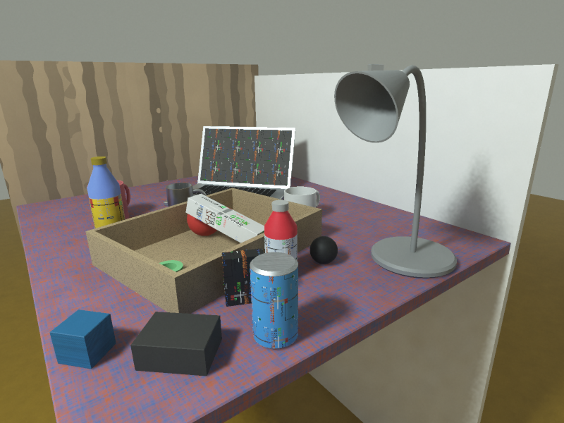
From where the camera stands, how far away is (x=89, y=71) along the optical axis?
3.828 ft

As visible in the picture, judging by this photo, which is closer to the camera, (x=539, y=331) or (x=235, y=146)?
(x=235, y=146)

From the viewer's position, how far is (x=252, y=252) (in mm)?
608

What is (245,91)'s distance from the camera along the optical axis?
1.511 meters

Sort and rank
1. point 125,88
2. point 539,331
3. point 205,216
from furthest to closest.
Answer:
1. point 539,331
2. point 125,88
3. point 205,216

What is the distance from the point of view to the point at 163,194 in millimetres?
1243

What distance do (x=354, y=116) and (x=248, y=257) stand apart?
287mm

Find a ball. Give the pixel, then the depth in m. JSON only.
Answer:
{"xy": [323, 249], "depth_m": 0.721}

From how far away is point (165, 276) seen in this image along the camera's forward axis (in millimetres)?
575

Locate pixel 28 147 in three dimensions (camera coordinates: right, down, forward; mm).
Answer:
(-773, -195, 1124)

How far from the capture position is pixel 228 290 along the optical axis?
1.982 feet

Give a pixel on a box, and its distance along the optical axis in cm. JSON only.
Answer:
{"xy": [178, 343], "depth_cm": 46.6}

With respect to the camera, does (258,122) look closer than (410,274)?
No

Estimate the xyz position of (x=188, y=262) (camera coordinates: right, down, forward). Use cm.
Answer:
(-19.3, 10.5, 76.1)

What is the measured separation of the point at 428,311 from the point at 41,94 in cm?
131.3

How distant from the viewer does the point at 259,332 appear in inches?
20.08

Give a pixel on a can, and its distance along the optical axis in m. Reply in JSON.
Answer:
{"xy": [274, 299], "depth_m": 0.484}

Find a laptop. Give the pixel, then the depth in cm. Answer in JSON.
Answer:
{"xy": [246, 160], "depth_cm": 128.5}

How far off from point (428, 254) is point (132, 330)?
1.845 feet

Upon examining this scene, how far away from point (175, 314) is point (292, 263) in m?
0.185

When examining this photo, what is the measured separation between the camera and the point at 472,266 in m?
0.745
